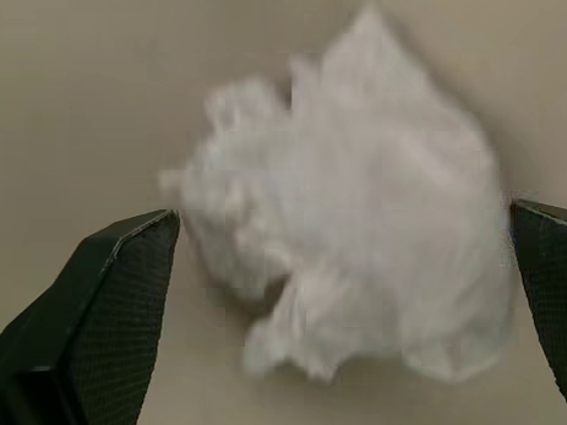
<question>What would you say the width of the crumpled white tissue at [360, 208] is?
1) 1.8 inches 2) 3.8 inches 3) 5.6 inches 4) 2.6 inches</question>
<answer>4</answer>
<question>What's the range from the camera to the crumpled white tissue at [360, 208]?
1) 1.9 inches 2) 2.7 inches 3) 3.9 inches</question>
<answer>3</answer>
